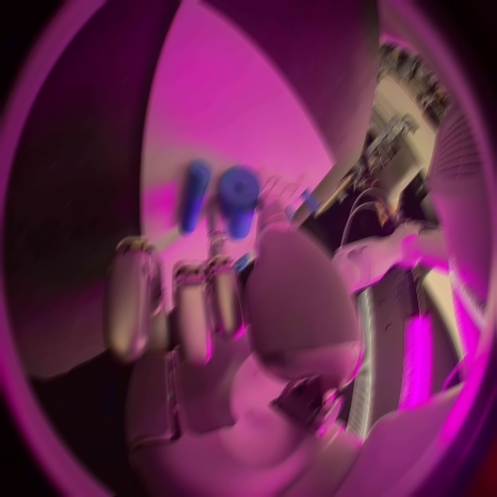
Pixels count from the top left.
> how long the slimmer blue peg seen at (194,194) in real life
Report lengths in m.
About 0.046 m.
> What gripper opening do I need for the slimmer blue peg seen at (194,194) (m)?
About 0.013 m.
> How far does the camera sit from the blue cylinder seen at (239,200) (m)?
About 0.107 m.
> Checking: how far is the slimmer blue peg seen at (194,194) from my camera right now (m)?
About 0.083 m.
